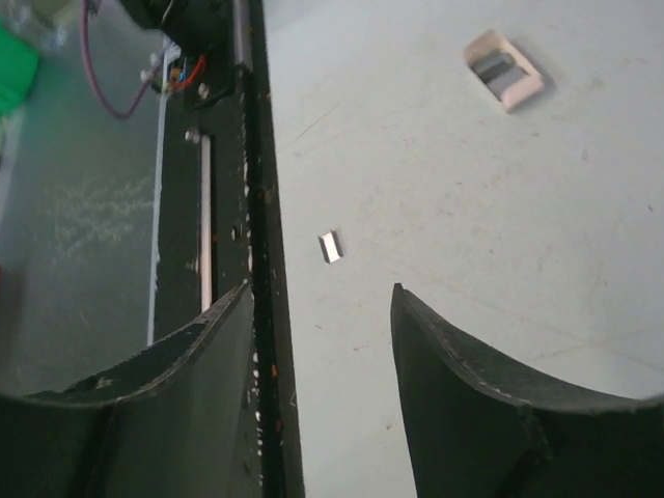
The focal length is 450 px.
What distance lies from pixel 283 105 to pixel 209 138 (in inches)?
3.82

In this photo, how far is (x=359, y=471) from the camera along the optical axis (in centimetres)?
30.5

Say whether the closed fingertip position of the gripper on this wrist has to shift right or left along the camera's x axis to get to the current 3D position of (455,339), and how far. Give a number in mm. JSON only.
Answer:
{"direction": "right", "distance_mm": 32}

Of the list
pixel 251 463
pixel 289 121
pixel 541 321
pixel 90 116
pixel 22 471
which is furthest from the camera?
pixel 90 116

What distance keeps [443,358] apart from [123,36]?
2.492 ft

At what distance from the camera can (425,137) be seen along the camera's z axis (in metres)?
0.366

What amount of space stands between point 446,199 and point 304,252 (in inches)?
4.97

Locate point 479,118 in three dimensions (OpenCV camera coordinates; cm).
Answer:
(11.5, -10.1, 34.9)

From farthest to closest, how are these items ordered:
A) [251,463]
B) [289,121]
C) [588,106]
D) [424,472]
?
[289,121] → [251,463] → [588,106] → [424,472]

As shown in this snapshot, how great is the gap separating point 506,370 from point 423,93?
1.114 feet

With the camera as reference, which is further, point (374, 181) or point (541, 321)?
point (374, 181)

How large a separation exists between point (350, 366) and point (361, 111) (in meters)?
0.226

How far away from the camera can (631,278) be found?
0.267 meters

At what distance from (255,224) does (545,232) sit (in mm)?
252

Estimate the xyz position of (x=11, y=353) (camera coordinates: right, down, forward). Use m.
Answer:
(-0.392, 0.128, 0.536)

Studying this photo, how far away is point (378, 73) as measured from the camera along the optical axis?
1.356 ft

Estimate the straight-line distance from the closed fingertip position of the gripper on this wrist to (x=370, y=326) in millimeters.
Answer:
194

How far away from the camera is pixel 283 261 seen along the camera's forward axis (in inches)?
15.65

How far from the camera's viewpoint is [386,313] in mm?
333

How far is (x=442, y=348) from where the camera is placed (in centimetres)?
9.5

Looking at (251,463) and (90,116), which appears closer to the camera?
(251,463)

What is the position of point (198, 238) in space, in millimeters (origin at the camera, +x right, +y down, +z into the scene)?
(-134, -11, 446)

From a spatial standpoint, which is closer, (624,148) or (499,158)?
(624,148)

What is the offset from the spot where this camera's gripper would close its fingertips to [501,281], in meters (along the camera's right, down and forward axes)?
(0.118, 0.005, 0.152)

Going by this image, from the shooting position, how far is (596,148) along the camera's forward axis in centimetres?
30.1

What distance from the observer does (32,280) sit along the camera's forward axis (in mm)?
569

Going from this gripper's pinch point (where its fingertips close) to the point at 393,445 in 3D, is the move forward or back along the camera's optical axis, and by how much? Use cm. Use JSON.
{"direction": "forward", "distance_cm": 15.0}
